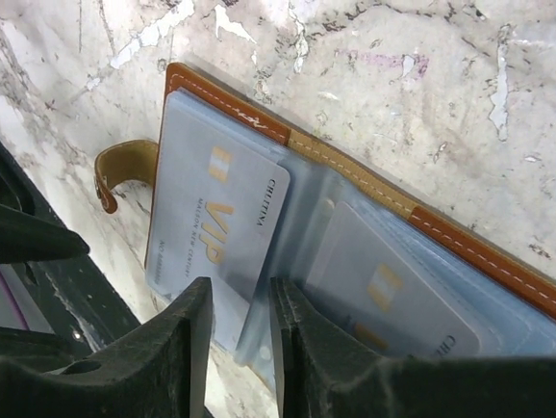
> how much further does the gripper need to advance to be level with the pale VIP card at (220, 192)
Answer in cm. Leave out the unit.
2.3
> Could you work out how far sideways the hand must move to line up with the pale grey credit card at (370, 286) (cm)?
3.7 right
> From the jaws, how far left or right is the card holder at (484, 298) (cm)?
5.9 right
